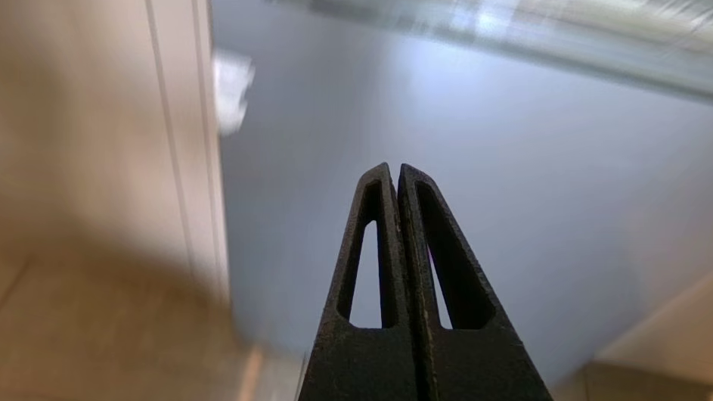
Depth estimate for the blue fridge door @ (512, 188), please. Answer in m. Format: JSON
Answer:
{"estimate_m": 0.526}
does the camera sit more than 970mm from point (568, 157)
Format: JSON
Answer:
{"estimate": false}
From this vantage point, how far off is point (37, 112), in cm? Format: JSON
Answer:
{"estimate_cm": 63.7}
